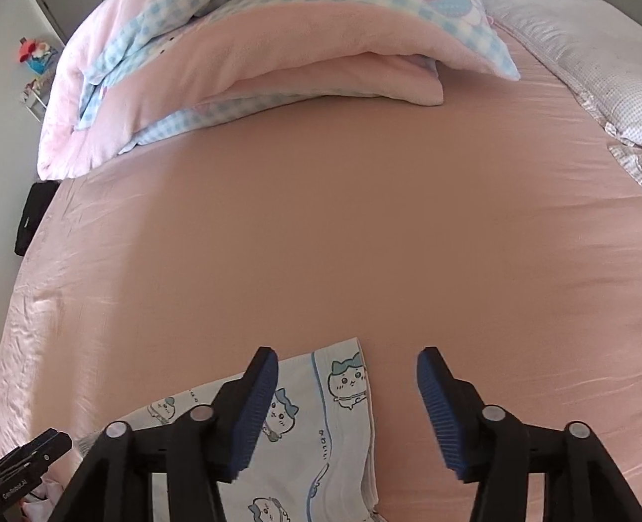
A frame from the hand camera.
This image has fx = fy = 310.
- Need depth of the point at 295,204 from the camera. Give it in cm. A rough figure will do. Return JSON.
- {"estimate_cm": 32}
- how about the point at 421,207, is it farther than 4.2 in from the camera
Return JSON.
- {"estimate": true}
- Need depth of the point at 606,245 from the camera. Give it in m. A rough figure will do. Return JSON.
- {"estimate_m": 0.18}
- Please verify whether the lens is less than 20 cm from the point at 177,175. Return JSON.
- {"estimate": false}
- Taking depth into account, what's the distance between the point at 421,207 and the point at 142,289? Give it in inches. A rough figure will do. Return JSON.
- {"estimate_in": 13}
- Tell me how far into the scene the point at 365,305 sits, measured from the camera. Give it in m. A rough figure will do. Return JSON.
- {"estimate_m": 0.23}
